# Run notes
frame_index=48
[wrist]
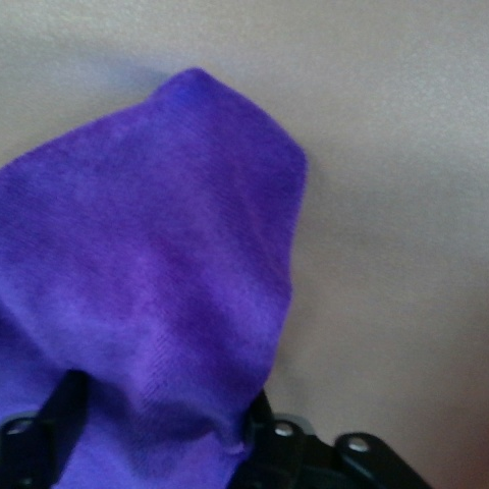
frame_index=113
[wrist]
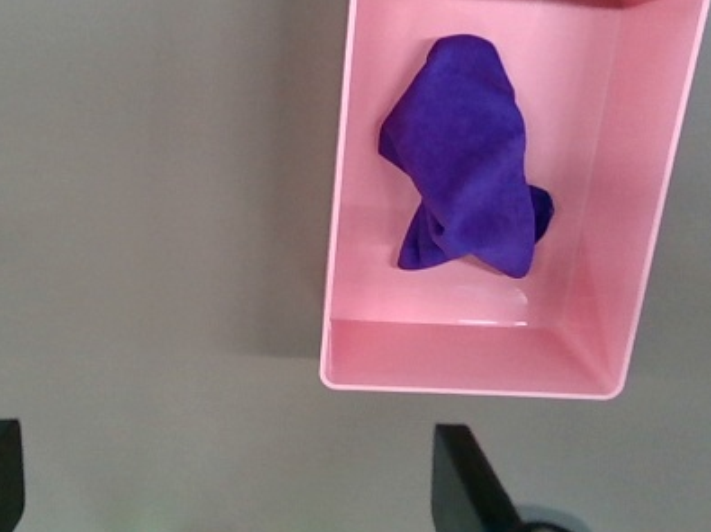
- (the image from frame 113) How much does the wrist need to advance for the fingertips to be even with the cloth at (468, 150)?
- around 39.3 centimetres
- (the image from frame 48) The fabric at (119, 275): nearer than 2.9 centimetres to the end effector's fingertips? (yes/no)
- no
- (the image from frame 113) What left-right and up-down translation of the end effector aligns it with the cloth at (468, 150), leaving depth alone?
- right by 16.2 centimetres and up by 4.3 centimetres
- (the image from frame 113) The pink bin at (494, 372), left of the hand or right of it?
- right
